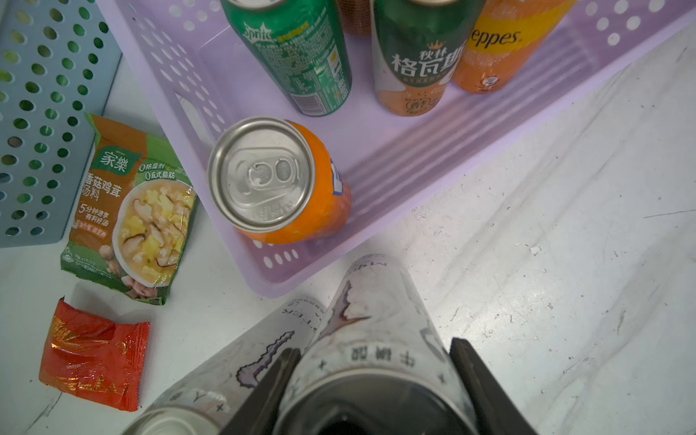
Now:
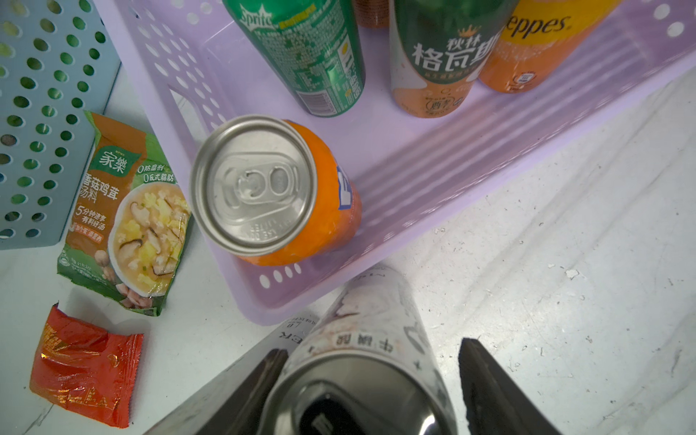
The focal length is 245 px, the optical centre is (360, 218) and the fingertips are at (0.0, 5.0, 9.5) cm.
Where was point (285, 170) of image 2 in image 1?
[288, 162]
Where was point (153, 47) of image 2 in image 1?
[157, 55]
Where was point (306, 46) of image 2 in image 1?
[300, 55]
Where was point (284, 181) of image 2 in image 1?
[287, 170]
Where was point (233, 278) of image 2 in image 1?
[240, 257]
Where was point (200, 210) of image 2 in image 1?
[216, 196]
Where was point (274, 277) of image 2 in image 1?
[275, 259]
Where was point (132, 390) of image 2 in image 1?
[140, 375]
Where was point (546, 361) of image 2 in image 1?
[515, 327]
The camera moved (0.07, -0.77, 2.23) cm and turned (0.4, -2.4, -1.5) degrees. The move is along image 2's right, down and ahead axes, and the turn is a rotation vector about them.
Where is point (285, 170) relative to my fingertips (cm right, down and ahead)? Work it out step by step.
Same point in image 1: (288, 162)
Lens distortion: small
With the camera's turn undone = (288, 162) rotated by (-0.4, 2.4, 1.5) degrees = (301, 163)
Parallax in x = 301 - 285 = 16 px
Pixels from centre = 301 - 360 = -59 px
Depth = (focal length * move right - pixels from centre * move ahead) / parallax = (245 * 0.07 - (-59) * 2.23) / 16 = (17.15 - (-131.57)) / 16 = 148.72 / 16 = 9.3 cm
Right of the camera = (x - centre x) * depth / focal length = (285 - 360) * 9.3 / 245 = -2.8 cm
Down from the camera = (y - centre y) * depth / focal length = (170 - 218) * 9.3 / 245 = -1.8 cm
Offset = (right, down, depth) - fingertips = (-2.8, -1.8, 9.3) - (0.0, 5.0, 9.5) = (-2.8, -6.8, -0.2) cm
Would closing now pinch that exact spot? no
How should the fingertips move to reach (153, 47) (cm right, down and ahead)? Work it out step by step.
Same point in image 1: (157, 55)
Lens distortion: small
With the camera's turn undone = (157, 55) rotated by (-0.4, 2.4, 1.5) degrees = (179, 58)
Parallax in x = 179 - 153 = 26 px
Pixels from centre = 179 - 360 = -181 px
Depth = (focal length * move right - pixels from centre * move ahead) / parallax = (245 * 0.07 - (-181) * 2.23) / 26 = (17.15 - (-403.63)) / 26 = 420.78 / 26 = 16.2 cm
Right of the camera ≈ -13.8 cm
Down from the camera ≈ -10.6 cm
Offset = (right, down, depth) - fingertips = (-13.8, -10.6, 16.2) - (0.0, 5.0, 9.5) = (-13.8, -15.6, 6.7) cm
Would closing now pinch that exact spot? no
